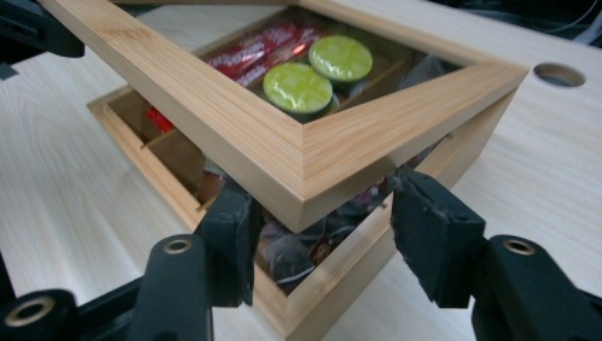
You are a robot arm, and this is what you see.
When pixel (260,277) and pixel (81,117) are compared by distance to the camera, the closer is pixel (260,277).
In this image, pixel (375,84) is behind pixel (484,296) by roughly 163 mm.
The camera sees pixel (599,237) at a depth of 220 mm.
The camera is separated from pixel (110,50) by 134 mm.
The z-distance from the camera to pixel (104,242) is 242 mm.
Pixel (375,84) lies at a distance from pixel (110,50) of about 169 mm.
